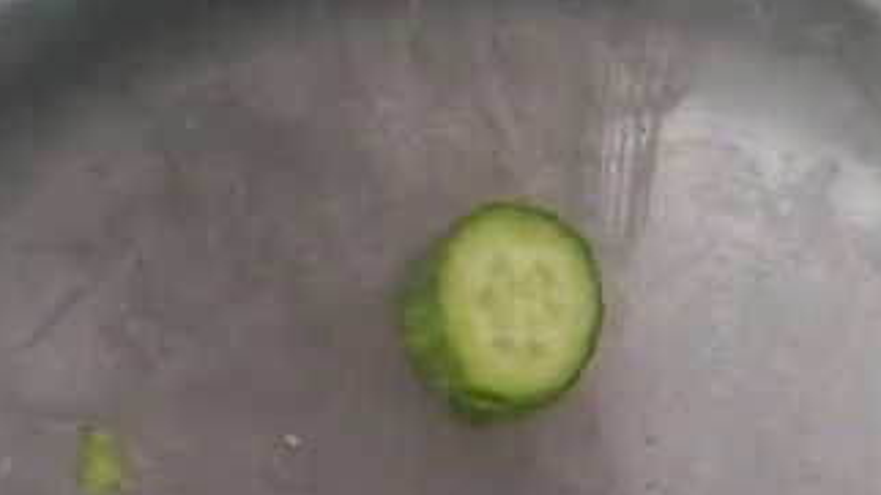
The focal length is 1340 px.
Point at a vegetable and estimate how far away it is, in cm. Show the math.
Position in the image: (504, 299)
Opposite edges: (437, 243), (573, 378)
Apparent size = √((573 - 437)² + (378 - 243)²) = 192 px
Real size ≈ 2.4 cm
Distance = focal length · real size / apparent size = 1340 · 2.4 / 192 = 16.8 cm
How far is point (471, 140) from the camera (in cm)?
18.1
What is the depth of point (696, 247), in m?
0.186
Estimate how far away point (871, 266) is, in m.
0.192
